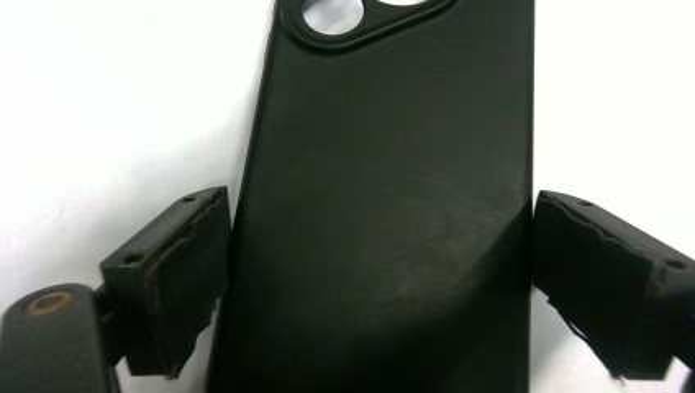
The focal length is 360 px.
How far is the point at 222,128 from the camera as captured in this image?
0.106 metres

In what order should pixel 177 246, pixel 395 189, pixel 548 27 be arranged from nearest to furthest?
pixel 177 246
pixel 395 189
pixel 548 27

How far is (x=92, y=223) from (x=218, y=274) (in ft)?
0.164

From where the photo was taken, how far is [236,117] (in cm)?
10.6

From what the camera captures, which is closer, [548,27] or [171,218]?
[171,218]

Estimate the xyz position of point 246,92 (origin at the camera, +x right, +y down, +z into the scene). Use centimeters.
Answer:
(-3.1, -3.2, 10.8)

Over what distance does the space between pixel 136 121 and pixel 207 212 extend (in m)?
0.051

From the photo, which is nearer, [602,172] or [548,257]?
[548,257]

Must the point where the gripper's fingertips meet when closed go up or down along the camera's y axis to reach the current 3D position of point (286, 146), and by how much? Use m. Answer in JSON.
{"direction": "up", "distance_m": 0.020}

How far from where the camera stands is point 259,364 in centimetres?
7.9

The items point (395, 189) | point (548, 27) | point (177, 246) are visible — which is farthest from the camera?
point (548, 27)

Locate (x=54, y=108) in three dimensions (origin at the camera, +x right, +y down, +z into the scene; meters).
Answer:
(-0.088, -0.027, 0.106)

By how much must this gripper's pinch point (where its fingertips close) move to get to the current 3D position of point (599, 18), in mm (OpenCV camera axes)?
(72, -65, 1)

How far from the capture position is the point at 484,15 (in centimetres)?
9.5

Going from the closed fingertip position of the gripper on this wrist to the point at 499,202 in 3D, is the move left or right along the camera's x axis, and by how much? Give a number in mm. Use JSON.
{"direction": "right", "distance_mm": 27}

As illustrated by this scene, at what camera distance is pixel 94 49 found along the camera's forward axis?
110 mm

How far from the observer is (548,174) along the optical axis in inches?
4.07

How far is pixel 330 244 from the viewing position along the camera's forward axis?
0.083 m

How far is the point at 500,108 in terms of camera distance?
90mm

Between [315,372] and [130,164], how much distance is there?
78mm

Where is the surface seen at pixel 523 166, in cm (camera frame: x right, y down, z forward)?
(4.3, -0.8, 8.7)

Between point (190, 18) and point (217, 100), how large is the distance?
0.030 metres

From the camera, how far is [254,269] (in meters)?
0.083

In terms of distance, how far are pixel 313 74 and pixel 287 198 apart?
3.3 centimetres

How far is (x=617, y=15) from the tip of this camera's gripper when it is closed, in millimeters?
102

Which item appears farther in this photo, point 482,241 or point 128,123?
point 128,123

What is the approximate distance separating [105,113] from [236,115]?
0.130 feet
